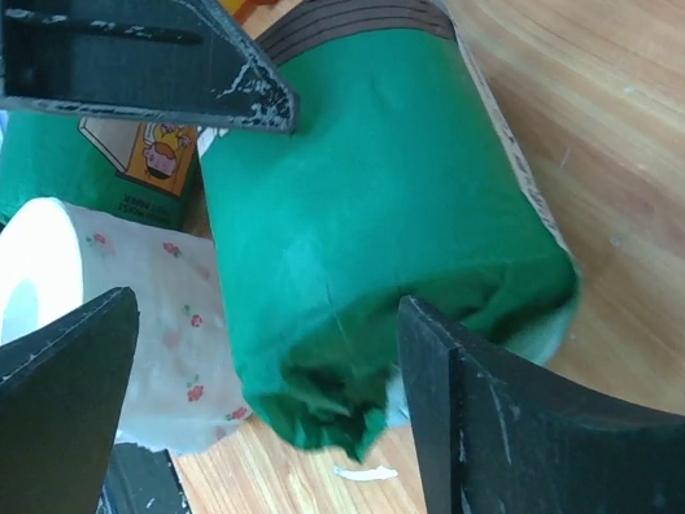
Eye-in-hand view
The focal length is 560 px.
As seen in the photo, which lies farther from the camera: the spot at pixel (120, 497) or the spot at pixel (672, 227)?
The spot at pixel (120, 497).
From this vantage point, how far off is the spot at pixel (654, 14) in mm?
212 mm.
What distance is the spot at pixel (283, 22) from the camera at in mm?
188 mm.
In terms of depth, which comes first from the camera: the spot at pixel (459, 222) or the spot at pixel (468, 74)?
The spot at pixel (459, 222).
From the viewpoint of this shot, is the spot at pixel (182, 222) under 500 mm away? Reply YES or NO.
YES.
